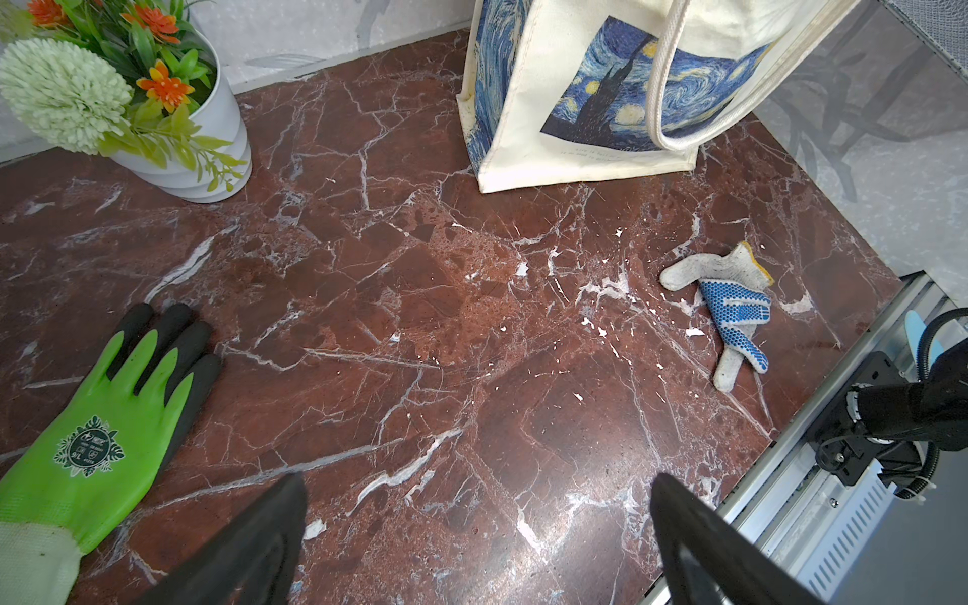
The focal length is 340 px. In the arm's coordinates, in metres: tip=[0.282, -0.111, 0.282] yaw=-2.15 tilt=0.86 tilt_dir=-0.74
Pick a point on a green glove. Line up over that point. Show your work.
Green glove: pixel (92, 463)
Where the gripper would land: (432, 458)
Error right in the image: about -0.278 m
Error up in the image: about -0.002 m
Image right, in the arm's axes = (cos(yaw), sin(yaw)) = (cos(-2.15), sin(-2.15)) = (-0.547, -0.837)
Image up, in the arm's axes = (-sin(yaw), cos(yaw)) = (0.837, -0.547)
Move = error right * image right + error up * image up = -0.278 * (-0.547, -0.837) + (-0.002) * (0.837, -0.547) = (0.150, 0.234) m
New position = tip + move = (0.282, -0.111) + (0.150, 0.234) = (0.432, 0.123) m
Length of the move = sqrt(0.150^2 + 0.234^2) = 0.278 m
Lined up before the move (within 0.02 m)? 0.278 >= 0.02, so no
